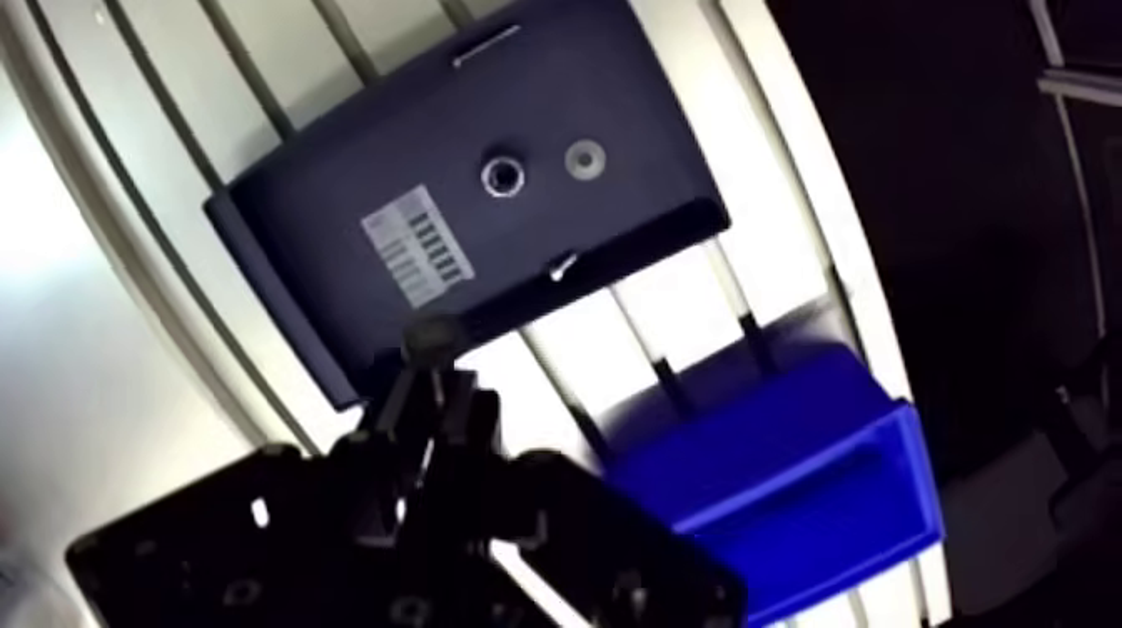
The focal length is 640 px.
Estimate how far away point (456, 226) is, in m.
0.290
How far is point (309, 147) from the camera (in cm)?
27.4
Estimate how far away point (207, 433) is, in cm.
33.9
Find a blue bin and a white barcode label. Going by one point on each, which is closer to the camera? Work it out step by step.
Blue bin: at (785, 513), depth ≈ 34.8 cm
White barcode label: at (406, 229), depth ≈ 29.1 cm
Compare the depths: 29.1 < 34.8
Answer: white barcode label
